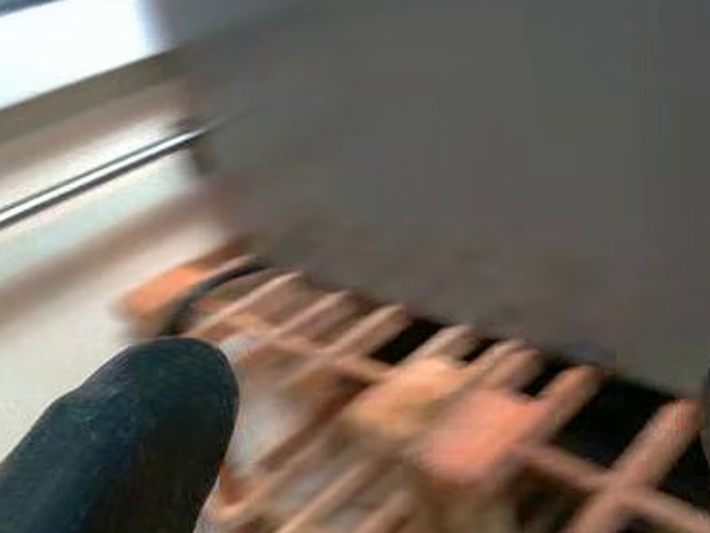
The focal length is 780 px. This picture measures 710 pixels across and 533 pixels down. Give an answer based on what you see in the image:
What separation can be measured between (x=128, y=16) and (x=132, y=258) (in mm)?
152

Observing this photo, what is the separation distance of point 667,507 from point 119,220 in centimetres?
37.8

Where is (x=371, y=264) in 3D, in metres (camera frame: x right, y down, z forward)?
(0.009, 0.000, 0.430)

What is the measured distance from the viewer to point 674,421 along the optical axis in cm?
30.2

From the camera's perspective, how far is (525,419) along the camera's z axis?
0.321 metres

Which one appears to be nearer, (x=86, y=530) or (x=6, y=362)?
(x=86, y=530)

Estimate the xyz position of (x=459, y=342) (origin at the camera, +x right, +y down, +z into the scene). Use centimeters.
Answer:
(5.2, 3.8, 38.2)

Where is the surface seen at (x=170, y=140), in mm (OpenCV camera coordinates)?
(-118, -80, 512)

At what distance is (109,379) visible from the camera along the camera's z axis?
82 millimetres

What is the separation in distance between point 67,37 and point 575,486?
370 mm

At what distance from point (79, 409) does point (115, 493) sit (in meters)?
0.010

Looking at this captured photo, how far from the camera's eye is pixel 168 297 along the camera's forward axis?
0.505m

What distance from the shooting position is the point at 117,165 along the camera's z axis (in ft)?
1.619

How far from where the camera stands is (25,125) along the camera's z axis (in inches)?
18.17

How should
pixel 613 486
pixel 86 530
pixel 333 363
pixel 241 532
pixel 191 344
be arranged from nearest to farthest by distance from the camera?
pixel 86 530
pixel 191 344
pixel 613 486
pixel 333 363
pixel 241 532

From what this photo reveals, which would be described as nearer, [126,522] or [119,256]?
[126,522]

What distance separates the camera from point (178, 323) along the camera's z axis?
505 millimetres

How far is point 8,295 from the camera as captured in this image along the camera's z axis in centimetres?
47.8

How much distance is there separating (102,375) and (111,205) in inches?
17.58

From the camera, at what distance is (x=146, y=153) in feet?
1.658

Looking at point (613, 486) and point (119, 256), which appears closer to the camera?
point (613, 486)

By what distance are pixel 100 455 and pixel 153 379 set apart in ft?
0.050

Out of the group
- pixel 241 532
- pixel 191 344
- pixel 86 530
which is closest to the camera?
pixel 86 530
